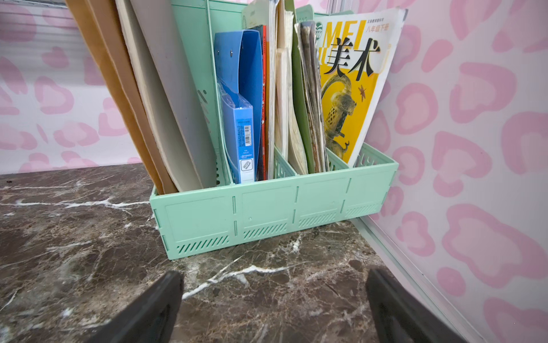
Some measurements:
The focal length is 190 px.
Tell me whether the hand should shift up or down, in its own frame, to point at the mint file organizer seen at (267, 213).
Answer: The gripper should go down.
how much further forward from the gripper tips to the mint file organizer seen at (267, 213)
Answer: The mint file organizer seen at (267, 213): 13.6 cm.
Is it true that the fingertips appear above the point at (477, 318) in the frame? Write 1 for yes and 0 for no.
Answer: 1.
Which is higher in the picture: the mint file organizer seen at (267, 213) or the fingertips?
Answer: In the picture, the mint file organizer seen at (267, 213) appears higher than the fingertips.
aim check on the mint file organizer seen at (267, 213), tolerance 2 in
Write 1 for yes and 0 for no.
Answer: 0
